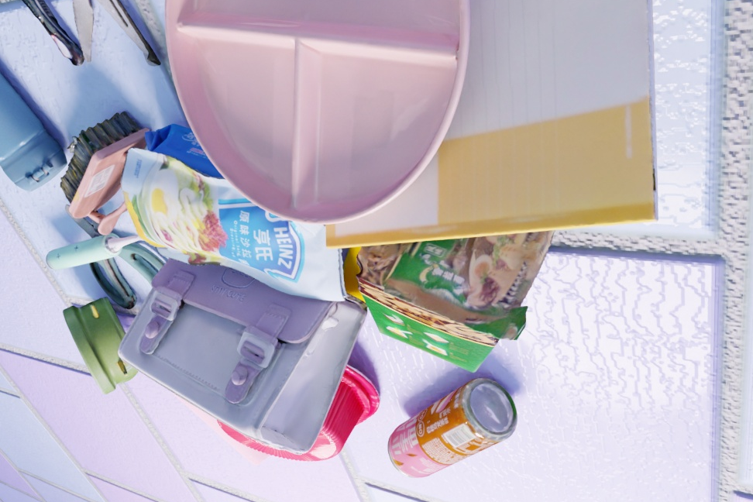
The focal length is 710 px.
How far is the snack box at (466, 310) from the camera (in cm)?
50.5
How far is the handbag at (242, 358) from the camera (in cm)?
64.0
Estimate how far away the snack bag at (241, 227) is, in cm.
55.8
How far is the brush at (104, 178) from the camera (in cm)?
68.5
